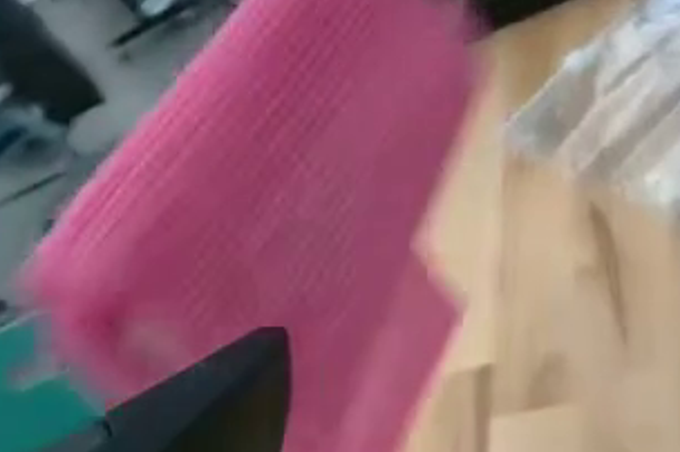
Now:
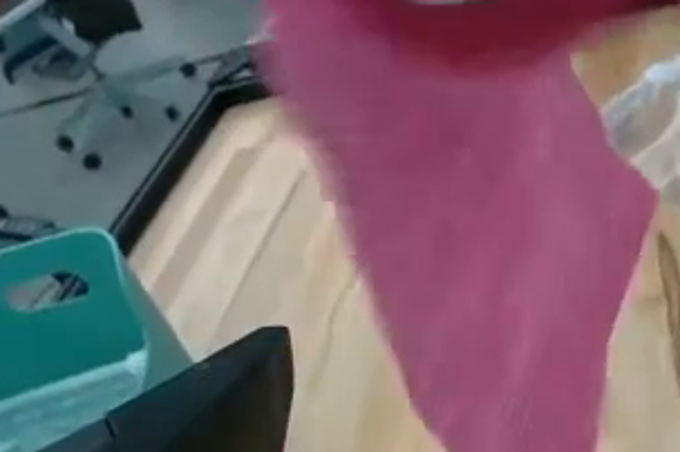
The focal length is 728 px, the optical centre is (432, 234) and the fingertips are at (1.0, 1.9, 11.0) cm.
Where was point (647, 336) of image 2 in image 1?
[589, 301]
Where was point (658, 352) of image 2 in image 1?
[602, 318]
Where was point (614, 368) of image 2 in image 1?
[561, 335]
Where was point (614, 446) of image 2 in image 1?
[574, 409]
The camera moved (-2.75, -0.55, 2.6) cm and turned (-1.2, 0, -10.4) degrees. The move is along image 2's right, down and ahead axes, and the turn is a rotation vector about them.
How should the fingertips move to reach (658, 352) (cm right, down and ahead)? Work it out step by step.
Match in image 1: (602, 318)
Lens distortion: small
With the camera's turn undone = (602, 318) rotated by (1.2, 0, 10.4) degrees = (585, 332)
Disparity in x = 585 - 658 = -73 px
Pixels from centre = 585 - 432 = 153 px
Depth = (focal length × move right - pixels from centre × move ahead) / disparity = (728 × (-2.75) - 153 × 2.6) / (-73) = (-2002 - 397.8) / (-73) = -2399.8 / (-73) = 32.9 cm
Right of the camera = (x - centre x) × depth / focal length = (658 - 432) × 32.9 / 728 = 10.2 cm
Down from the camera = (y - centre y) × depth / focal length = (352 - 234) × 32.9 / 728 = 5.3 cm
From the fingertips = (right, down, depth) - fingertips = (10.2, 5.3, 32.9) - (1.0, 1.9, 11.0) = (9.2, 3.4, 21.9) cm
Between the fingers? no
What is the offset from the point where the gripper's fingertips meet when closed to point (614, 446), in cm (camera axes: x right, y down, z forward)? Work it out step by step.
Match in image 1: (574, 409)
Lens distortion: small
With the camera's turn undone = (574, 409) rotated by (1.2, 0, 10.4) degrees = (541, 416)
Disparity in x = 541 - 614 = -73 px
Pixels from centre = 541 - 432 = 109 px
Depth = (focal length × move right - pixels from centre × move ahead) / disparity = (728 × (-2.75) - 109 × 2.6) / (-73) = (-2002 - 283.4) / (-73) = -2285.4 / (-73) = 31.3 cm
Right of the camera = (x - centre x) × depth / focal length = (614 - 432) × 31.3 / 728 = 7.8 cm
Down from the camera = (y - centre y) × depth / focal length = (446 - 234) × 31.3 / 728 = 9.1 cm
From the fingertips = (right, down, depth) - fingertips = (7.8, 9.1, 31.3) - (1.0, 1.9, 11.0) = (6.8, 7.2, 20.3) cm
Between the fingers? no
